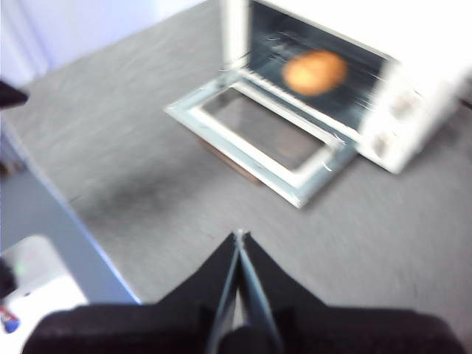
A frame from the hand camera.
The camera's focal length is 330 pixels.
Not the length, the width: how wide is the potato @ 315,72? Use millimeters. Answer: About 68 millimeters.
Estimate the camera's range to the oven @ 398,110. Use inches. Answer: About 16.8 inches.
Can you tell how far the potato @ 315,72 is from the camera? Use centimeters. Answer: About 50.1 centimeters.
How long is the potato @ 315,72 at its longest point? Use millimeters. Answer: About 95 millimeters.
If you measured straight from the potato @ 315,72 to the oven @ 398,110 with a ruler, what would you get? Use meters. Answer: About 0.138 meters.
